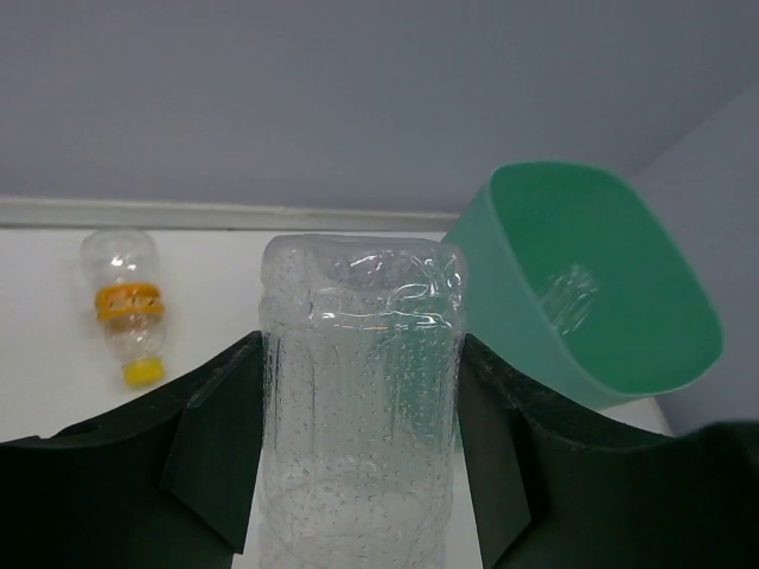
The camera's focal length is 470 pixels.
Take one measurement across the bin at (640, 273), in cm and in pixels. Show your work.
Actual size ≈ 23.2 cm
Edge pixels: (473, 198), (698, 377)
Size in the image = √((698 - 473)² + (377 - 198)²) = 288 px
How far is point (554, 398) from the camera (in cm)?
9.1
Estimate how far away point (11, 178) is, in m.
0.458
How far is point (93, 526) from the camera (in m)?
0.061
